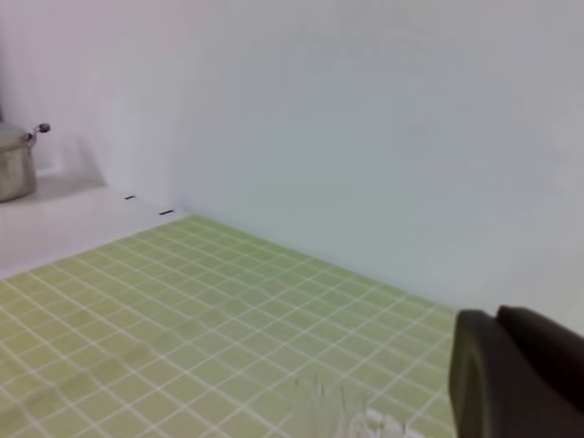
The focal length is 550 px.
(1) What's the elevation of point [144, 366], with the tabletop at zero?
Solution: 0.0 cm
